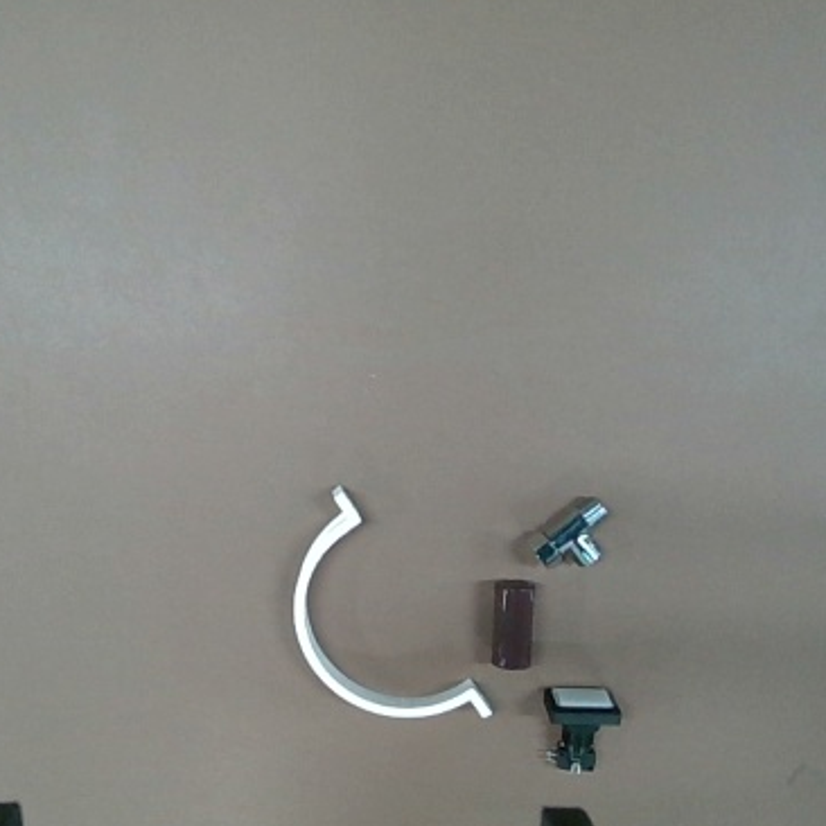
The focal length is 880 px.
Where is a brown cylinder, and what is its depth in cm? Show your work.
Position in the image: (513, 635)
Edge pixels: (510, 669), (515, 581)
Size in pixels = √((515 − 510)² + (669 − 581)²) = 88 px
Physical size ≈ 6.4 cm
Distance = focal length × physical size ÷ size in pixels = 880 × 6.4 ÷ 88 = 64.0 cm
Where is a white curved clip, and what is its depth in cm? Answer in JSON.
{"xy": [366, 698], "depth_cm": 64.9}
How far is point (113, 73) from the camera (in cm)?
59.5
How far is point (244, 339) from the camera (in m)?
0.62
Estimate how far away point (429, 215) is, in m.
0.60
